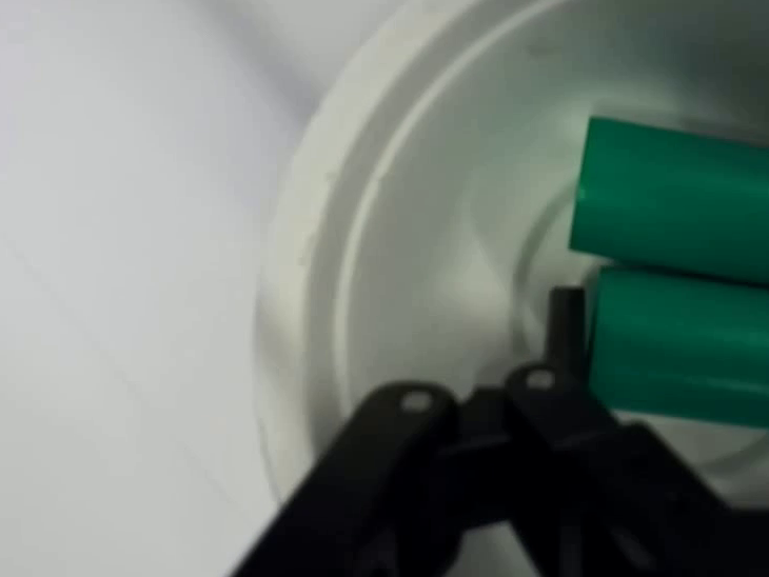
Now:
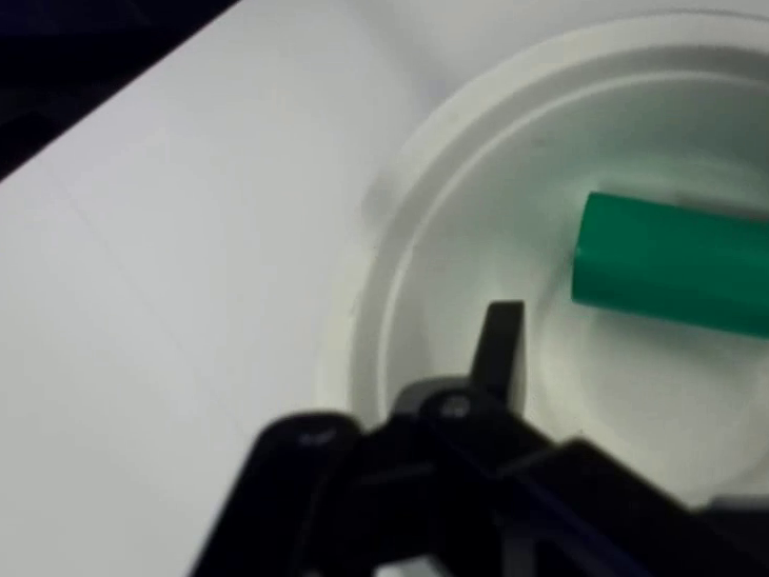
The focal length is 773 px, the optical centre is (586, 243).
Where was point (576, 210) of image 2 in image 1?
[574, 138]
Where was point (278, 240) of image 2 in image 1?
[200, 184]
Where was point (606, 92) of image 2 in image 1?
out of view
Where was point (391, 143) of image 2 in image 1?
[338, 65]
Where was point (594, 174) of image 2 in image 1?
[591, 94]
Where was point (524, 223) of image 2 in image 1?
[508, 158]
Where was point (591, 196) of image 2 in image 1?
[592, 121]
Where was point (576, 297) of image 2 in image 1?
[574, 249]
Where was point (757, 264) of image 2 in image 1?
out of view
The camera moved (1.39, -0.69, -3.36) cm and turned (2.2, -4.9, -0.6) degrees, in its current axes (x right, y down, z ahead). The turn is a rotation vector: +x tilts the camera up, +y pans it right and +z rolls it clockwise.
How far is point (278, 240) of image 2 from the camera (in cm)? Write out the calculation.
Same point in image 1: (200, 184)
Lens distortion: small
Without the rotation = (200, 184) rotated by (-2.2, 4.9, 0.6) degrees = (281, 212)
Disparity in y = 212 − 240 = -28 px
Pixels from centre = 212 − 243 = -31 px
Depth = (focal length × move down − pixels from centre × move ahead) / disparity = (773 × (-0.69) − (-31) × (-3.36)) / (-28) = (-533.37 − 104.16) / (-28) = -637.53 / (-28) = 22.8 cm
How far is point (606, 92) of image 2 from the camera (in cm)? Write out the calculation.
Same point in image 1: out of view, so can't triangulate
Estimated depth ≈ 16.9 cm
